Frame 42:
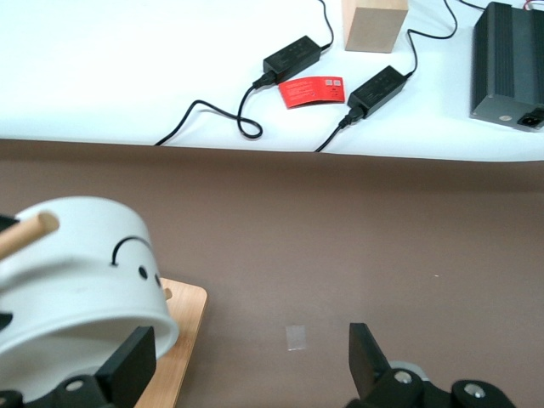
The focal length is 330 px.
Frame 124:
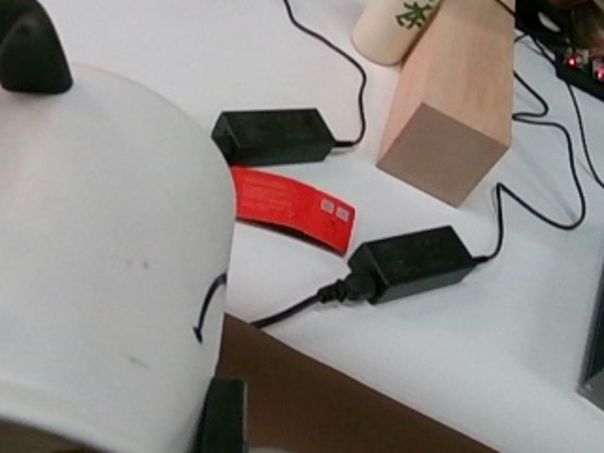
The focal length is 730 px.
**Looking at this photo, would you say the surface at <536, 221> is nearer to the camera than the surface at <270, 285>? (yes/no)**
No.

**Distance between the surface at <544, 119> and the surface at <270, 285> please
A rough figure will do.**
50 cm.

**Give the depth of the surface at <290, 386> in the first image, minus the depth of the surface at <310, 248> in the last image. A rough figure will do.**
-22 cm.

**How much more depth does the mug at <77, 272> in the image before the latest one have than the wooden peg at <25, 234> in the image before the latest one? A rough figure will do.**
3 cm.

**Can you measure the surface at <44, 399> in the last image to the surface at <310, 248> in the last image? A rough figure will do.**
51 cm.

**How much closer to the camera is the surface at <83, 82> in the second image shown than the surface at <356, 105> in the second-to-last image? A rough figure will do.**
42 cm.

